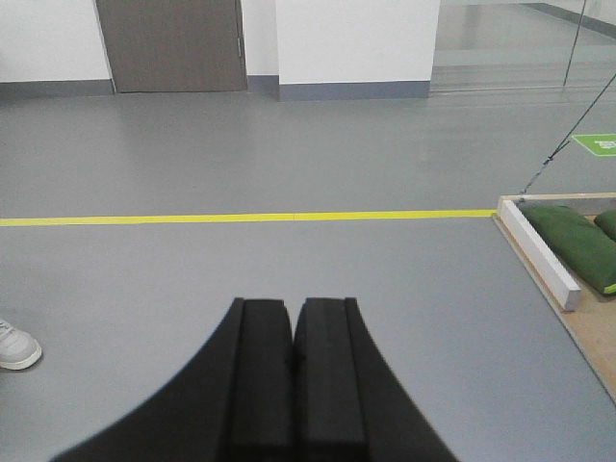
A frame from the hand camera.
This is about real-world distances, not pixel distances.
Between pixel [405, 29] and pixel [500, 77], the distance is 0.74 m.
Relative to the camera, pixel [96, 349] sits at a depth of 1.29 m.
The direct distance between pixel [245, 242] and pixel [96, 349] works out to 0.61 m.
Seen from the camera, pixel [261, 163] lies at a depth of 2.27 m.
